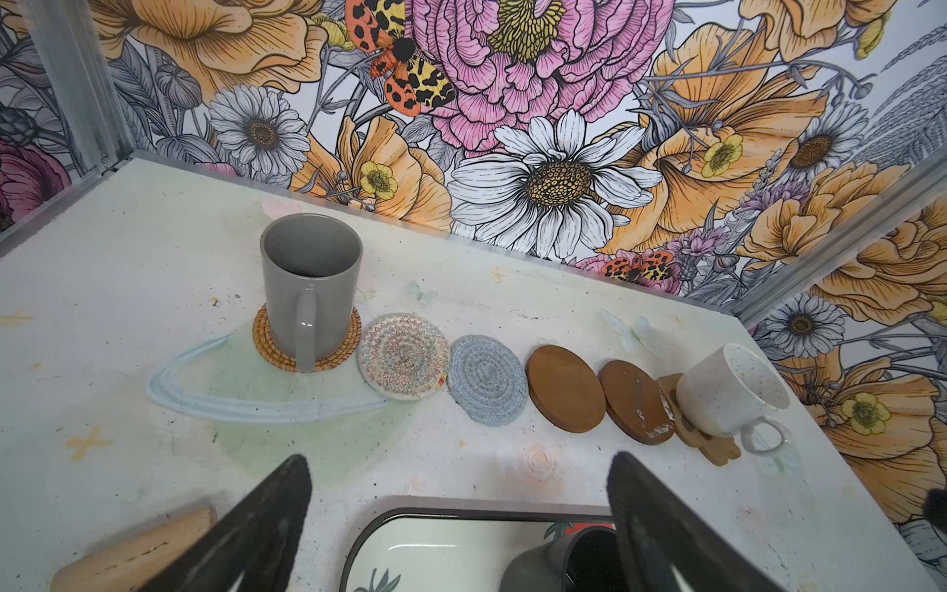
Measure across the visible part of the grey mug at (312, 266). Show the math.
Real size: about 13.1 cm
Endpoints: (307, 213), (322, 358)
Size in pixels = sqrt((322 - 307)^2 + (358 - 213)^2) = 146 px
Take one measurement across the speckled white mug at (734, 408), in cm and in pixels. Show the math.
Real size: about 11.8 cm
Endpoints: (713, 434), (770, 366)
Size in pixels = sqrt((770 - 713)^2 + (434 - 366)^2) = 89 px
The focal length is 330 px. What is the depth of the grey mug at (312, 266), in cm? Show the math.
Distance from the camera = focal length * real size / size in pixels = 330 * 13.1 / 146 = 29.6 cm
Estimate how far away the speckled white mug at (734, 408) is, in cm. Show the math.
Distance from the camera = focal length * real size / size in pixels = 330 * 11.8 / 89 = 43.8 cm
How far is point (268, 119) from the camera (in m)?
0.464
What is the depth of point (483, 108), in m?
0.463
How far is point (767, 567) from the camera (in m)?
0.366
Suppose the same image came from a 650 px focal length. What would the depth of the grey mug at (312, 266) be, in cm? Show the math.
Distance from the camera = focal length * real size / size in pixels = 650 * 13.1 / 146 = 58.3 cm
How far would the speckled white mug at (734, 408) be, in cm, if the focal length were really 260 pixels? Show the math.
Distance from the camera = focal length * real size / size in pixels = 260 * 11.8 / 89 = 34.5 cm
